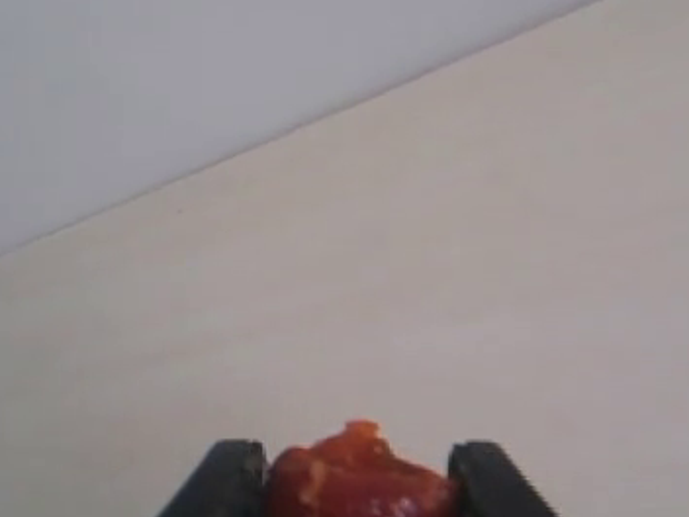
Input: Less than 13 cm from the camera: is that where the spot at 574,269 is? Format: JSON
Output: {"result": false}
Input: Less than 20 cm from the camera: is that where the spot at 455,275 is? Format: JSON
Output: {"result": false}
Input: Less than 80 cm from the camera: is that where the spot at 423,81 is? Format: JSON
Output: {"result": true}
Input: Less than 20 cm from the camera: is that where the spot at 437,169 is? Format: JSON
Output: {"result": false}
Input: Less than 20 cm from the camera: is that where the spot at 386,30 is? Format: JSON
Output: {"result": false}
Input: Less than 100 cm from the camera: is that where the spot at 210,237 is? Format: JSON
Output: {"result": true}
